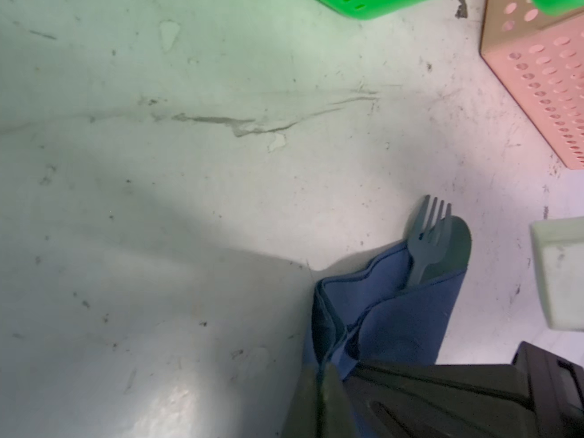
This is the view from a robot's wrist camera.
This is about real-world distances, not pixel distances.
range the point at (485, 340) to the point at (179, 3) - 30.6 cm
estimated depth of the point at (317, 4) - 15.0 cm
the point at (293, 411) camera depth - 7.5 cm
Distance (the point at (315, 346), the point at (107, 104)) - 12.6 cm
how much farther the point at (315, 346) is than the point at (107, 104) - 4.0 cm
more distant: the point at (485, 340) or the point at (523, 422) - The point at (485, 340)
